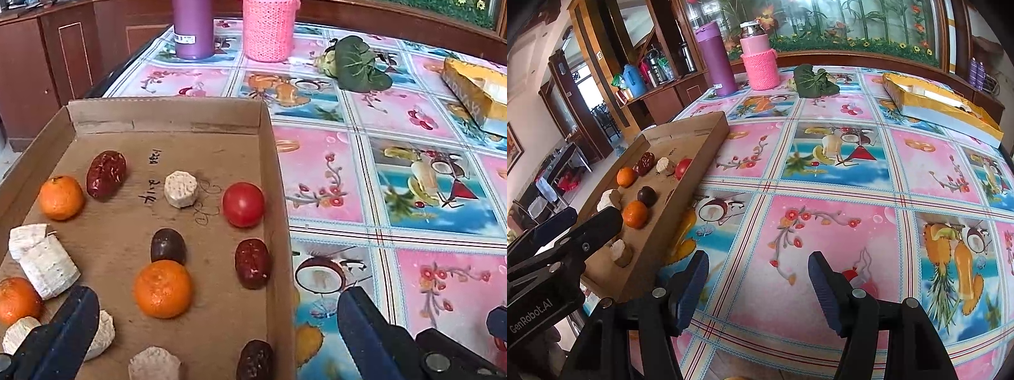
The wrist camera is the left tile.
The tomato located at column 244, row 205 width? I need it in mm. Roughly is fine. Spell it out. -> Thirty millimetres
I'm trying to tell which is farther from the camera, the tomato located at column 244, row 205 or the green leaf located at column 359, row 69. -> The green leaf
